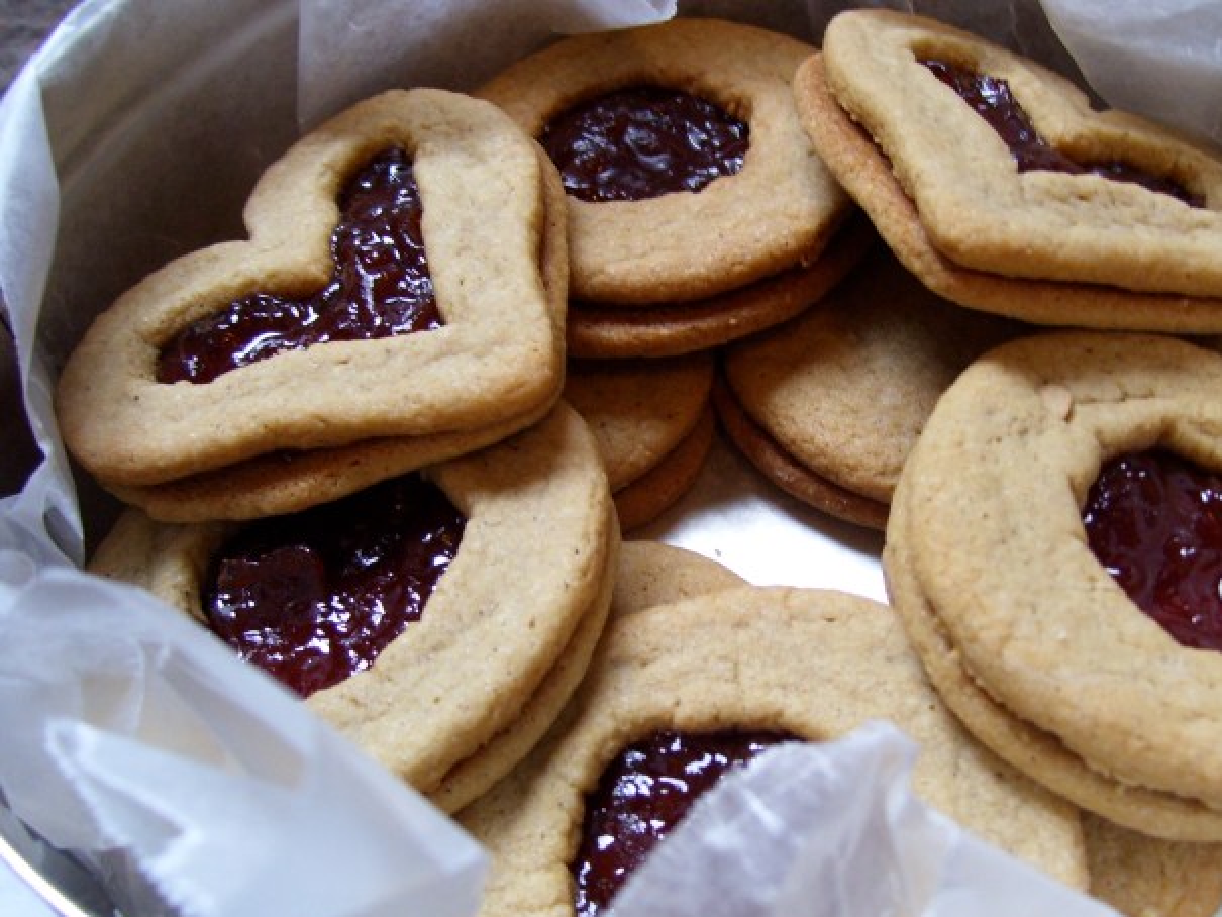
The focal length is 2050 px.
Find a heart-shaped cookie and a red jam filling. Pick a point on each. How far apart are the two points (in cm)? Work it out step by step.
Heart-shaped cookie: pixel (299, 263), depth ≈ 23.1 cm
Red jam filling: pixel (1031, 140), depth ≈ 24.1 cm
Gap in the image plane ≈ 8.5 cm
Depth gap = 24.1 - 23.1 = 1.0 cm
Straight-line distance = sqrt(gap in the image plane^2 + depth gap^2) = sqrt(8.5^2 + 1.0^2) = 8.6 cm
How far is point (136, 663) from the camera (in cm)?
19.3
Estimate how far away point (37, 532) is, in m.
0.219
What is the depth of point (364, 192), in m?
0.243
